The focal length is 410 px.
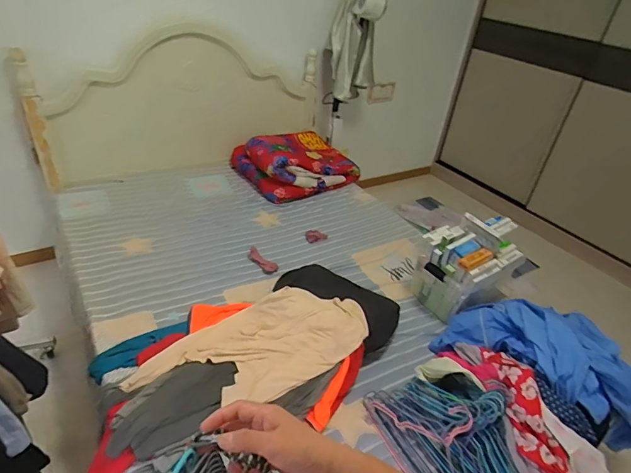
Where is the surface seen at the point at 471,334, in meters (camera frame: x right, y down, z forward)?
(0.522, 0.328, 1.371)

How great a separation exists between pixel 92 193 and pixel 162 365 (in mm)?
1260

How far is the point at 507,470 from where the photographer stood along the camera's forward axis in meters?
1.045

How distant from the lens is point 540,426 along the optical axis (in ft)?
3.552

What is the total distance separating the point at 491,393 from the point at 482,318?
0.291 metres

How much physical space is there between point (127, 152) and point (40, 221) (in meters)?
0.542

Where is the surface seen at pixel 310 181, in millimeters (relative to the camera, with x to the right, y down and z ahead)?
(-25, -291, 2163)

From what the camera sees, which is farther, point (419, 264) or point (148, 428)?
point (419, 264)

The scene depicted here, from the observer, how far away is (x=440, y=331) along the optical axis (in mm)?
1479

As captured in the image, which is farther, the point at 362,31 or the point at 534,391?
the point at 362,31

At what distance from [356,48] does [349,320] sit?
164.8cm

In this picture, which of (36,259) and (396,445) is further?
(36,259)

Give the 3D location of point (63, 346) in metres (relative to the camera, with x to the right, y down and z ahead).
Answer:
(-1.180, 0.515, 1.919)

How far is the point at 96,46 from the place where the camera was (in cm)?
183.3

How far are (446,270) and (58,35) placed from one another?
72.90 inches

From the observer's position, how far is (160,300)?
5.036 ft

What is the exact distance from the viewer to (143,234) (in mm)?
1793

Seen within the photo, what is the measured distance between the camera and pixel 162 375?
1.161 meters

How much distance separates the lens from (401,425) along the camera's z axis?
1165 mm

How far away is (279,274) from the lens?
5.296 feet

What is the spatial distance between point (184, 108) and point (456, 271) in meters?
1.667

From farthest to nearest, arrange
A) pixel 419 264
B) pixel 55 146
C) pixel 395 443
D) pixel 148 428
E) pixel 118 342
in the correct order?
pixel 55 146
pixel 419 264
pixel 118 342
pixel 395 443
pixel 148 428

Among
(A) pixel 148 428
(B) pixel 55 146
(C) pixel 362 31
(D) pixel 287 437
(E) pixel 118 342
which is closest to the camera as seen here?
(D) pixel 287 437
